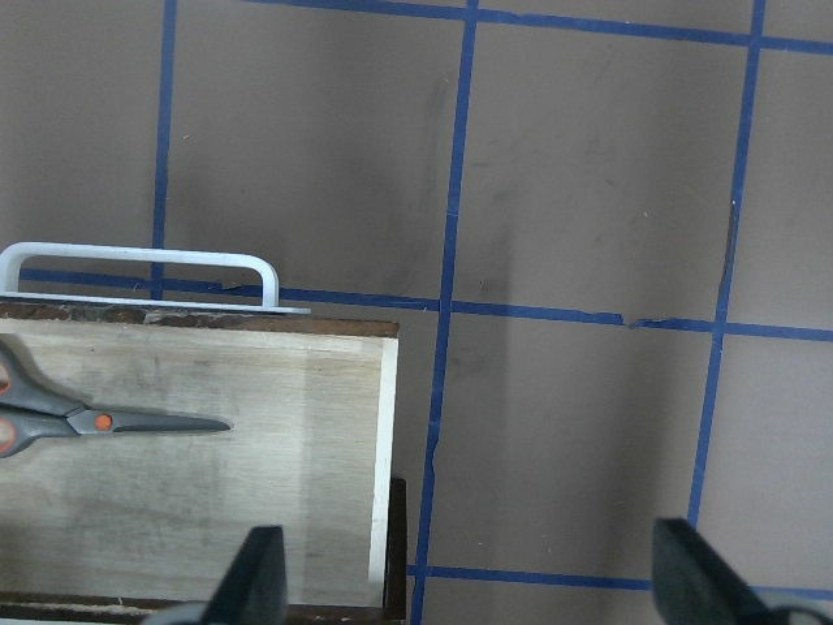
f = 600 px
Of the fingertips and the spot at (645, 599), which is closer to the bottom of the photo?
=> the spot at (645, 599)
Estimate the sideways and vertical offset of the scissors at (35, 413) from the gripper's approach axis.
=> left: 26.3 centimeters; down: 2.9 centimeters
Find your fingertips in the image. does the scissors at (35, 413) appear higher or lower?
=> higher
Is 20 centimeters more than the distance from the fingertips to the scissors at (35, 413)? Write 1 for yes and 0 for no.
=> 0
